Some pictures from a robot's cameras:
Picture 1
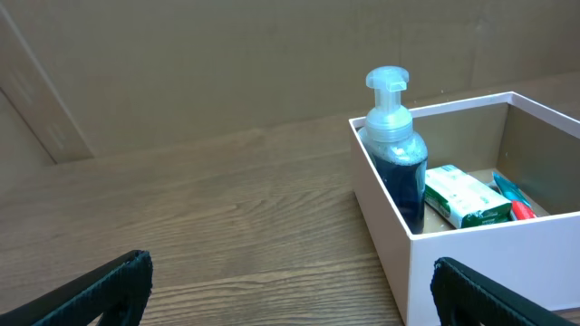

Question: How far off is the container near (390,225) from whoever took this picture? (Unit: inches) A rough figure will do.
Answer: That's 9 inches.

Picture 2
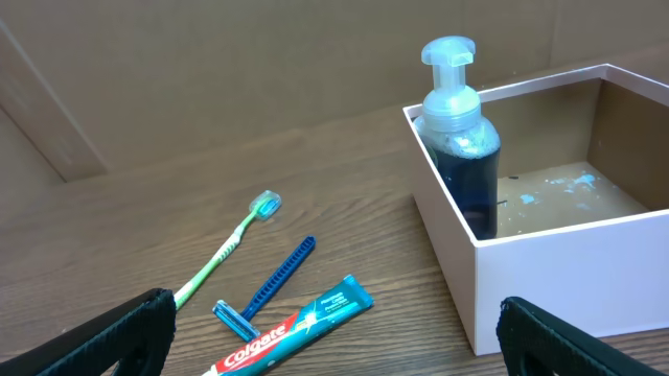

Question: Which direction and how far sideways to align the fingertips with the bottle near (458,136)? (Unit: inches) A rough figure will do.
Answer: Around 4 inches right.

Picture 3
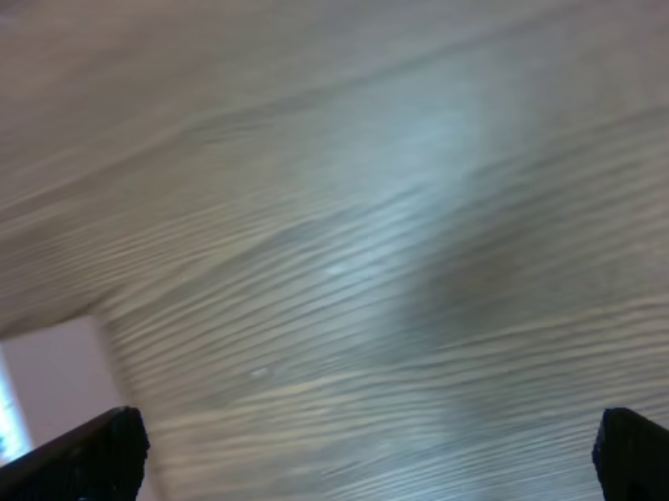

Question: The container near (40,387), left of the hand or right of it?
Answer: left

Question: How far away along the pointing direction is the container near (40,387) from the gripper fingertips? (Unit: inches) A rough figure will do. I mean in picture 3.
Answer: About 7 inches along the axis.

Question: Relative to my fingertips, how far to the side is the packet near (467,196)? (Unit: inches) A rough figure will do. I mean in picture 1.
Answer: About 7 inches right.

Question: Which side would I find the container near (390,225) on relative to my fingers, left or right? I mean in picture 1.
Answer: Should be right.

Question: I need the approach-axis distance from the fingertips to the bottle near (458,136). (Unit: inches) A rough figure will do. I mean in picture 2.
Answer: Roughly 7 inches ahead of the tips.

